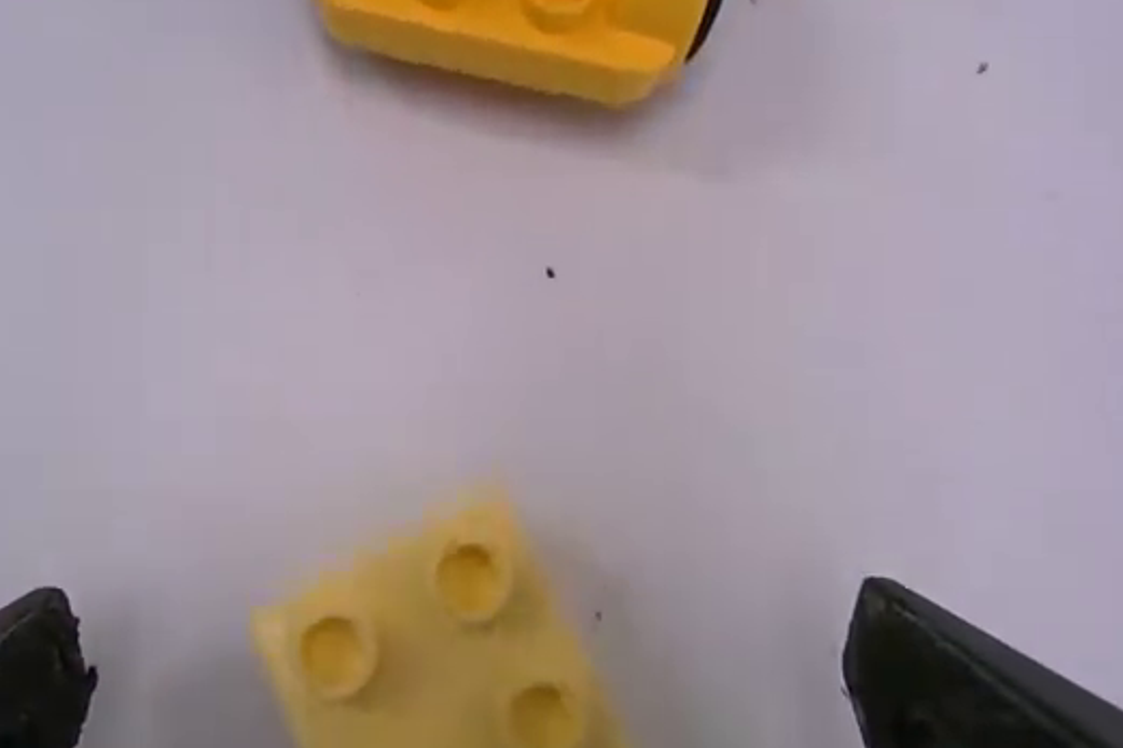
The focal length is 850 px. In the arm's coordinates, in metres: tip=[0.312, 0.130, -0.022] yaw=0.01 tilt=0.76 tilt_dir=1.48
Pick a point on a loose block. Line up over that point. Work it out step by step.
Loose block: pixel (453, 680)
Where the gripper would land: (465, 632)
Gap right in the image ~ -0.001 m
Gap up in the image ~ -0.005 m
Image right, in the arm's axes = (cos(yaw), sin(yaw)) = (cos(0.01), sin(0.01)) = (1.000, 0.010)
Image up, in the arm's axes = (-sin(yaw), cos(yaw)) = (-0.010, 1.000)
Move = gap right * image right + gap up * image up = -0.001 * (1.000, 0.010) + (-0.005) * (-0.010, 1.000) = (-0.001, -0.005) m
New position = tip + move = (0.312, 0.130) + (-0.001, -0.005) = (0.311, 0.125) m
Length of the move = sqrt((-0.001)**2 + (-0.005)**2) = 0.005 m
Already lined up (within 0.02 m)? 0.005 < 0.02, so yes
